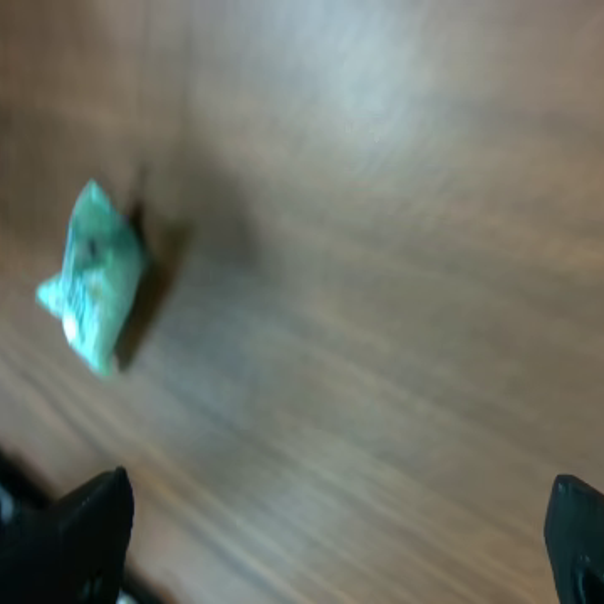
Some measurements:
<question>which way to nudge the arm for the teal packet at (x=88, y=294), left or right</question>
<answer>My answer: left.</answer>
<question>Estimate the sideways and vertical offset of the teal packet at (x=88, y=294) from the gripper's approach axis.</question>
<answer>Go 6.4 inches left and 2.7 inches down.</answer>
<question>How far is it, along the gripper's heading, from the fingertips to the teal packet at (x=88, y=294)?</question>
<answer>Around 9.6 inches to go.</answer>
